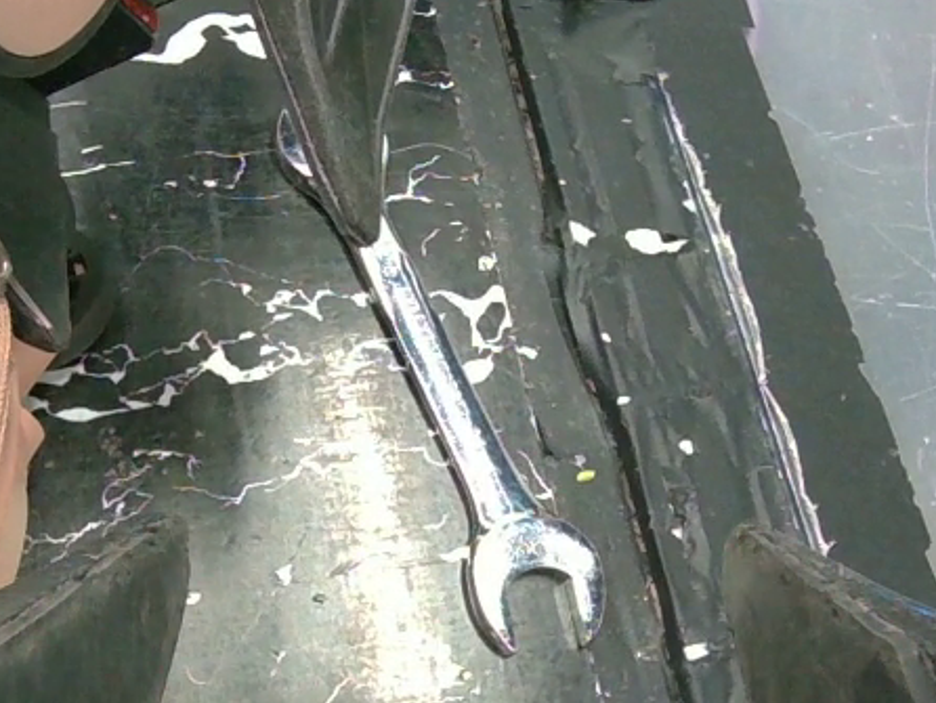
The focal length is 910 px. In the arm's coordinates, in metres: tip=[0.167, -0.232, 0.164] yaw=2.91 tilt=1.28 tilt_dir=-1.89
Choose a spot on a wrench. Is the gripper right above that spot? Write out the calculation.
Wrench: at (523, 542)
Going straight down, the gripper lands at: (325, 663)
Error right in the image ≈ 0.063 m
Error up in the image ≈ 0.042 m
Image right, in the arm's axes = (cos(yaw), sin(yaw)) = (cos(2.91), sin(2.91)) = (-0.973, 0.230)
Image up, in the arm's axes = (-sin(yaw), cos(yaw)) = (-0.230, -0.973)
Move = error right × image right + error up × image up = 0.063 × (-0.973, 0.230) + 0.042 × (-0.230, -0.973) = (-0.071, -0.026) m
Goal = tip + move = (0.167, -0.232) + (-0.071, -0.026) = (0.096, -0.258) m
Distance to move = √((-0.071)² + (-0.026)²) = 0.076 m
Lined up (within 0.02 m)? 0.076 ≥ 0.02, so no
